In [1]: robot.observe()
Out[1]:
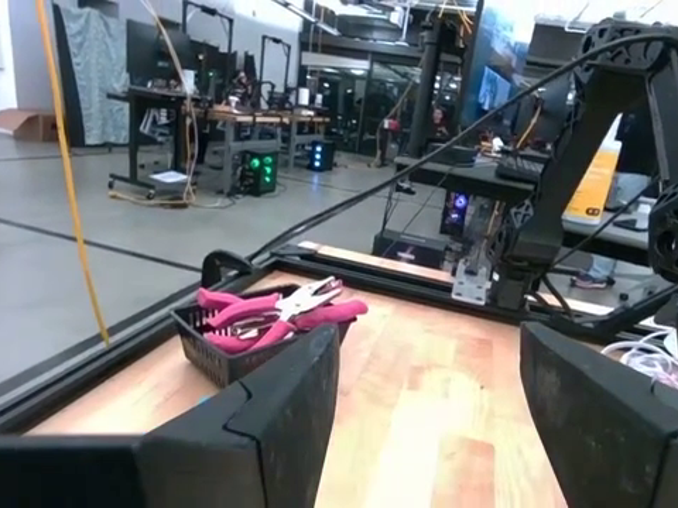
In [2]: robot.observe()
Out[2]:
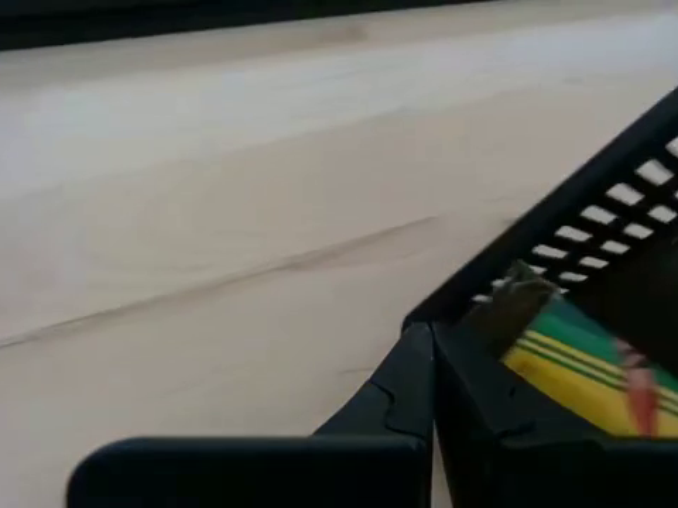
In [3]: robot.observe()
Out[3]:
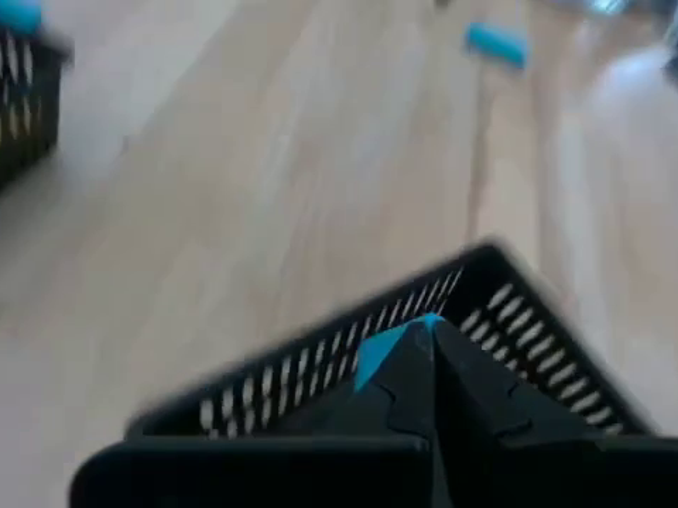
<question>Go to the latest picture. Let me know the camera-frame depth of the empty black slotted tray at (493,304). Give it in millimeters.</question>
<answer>Maybe 192 mm.</answer>
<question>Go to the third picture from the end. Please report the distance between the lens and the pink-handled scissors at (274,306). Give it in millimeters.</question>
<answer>That's 461 mm.</answer>
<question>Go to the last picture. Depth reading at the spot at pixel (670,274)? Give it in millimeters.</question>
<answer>I'd say 289 mm.</answer>
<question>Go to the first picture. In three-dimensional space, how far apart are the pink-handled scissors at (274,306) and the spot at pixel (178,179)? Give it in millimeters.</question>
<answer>They're about 4526 mm apart.</answer>
